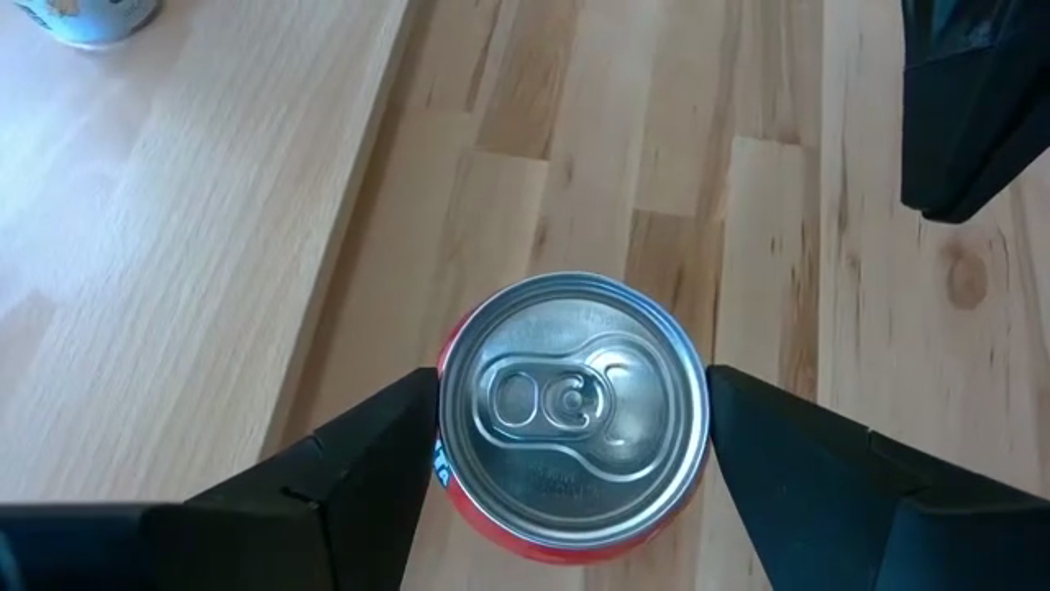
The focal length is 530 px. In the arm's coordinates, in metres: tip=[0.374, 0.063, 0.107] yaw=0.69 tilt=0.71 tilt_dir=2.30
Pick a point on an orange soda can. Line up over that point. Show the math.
Orange soda can: at (573, 412)
Where the gripper would land: (577, 394)
Error right in the picture ≈ -0.001 m
Error up in the picture ≈ -0.004 m
Picture right, in the arm's axes = (cos(yaw), sin(yaw)) = (cos(0.69), sin(0.69)) = (0.771, 0.637)
Picture up, in the arm's axes = (-sin(yaw), cos(yaw)) = (-0.637, 0.771)
Move = error right * picture right + error up * picture up = -0.001 * (0.771, 0.637) + (-0.004) * (-0.637, 0.771) = (0.002, -0.004) m
Goal = tip + move = (0.374, 0.063) + (0.002, -0.004) = (0.376, 0.059) m
Length of the move = sqrt(0.002^2 + (-0.004)^2) = 0.004 m
Already lined up (within 0.02 m)? 0.004 < 0.02, so yes
